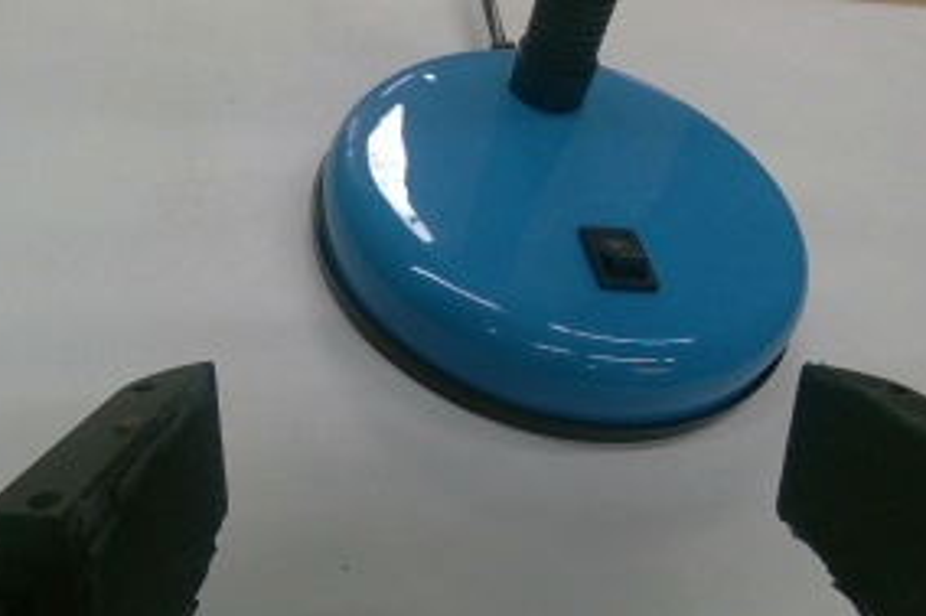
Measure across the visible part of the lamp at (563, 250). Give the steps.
Physical size: about 13.1 cm
Edges: (403, 73), (713, 416)
Size in the image = sqrt((713 - 403)^2 + (416 - 73)^2) = 462 px
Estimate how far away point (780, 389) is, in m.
0.193
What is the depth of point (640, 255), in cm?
17.1
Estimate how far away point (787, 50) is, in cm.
32.2
